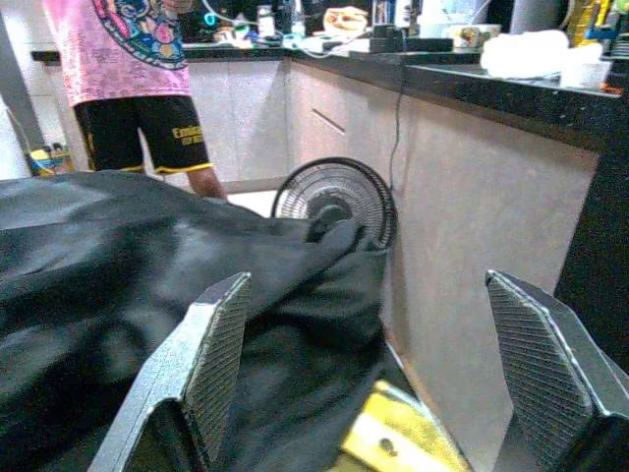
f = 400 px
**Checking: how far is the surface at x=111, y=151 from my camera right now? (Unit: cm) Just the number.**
104.6

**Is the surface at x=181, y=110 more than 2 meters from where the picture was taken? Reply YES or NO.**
NO

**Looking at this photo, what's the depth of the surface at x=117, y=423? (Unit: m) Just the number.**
0.066

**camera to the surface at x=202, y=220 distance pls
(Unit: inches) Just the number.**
8.6

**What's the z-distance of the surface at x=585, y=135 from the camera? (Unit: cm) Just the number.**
45.5

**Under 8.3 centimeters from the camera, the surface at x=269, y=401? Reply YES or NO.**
NO

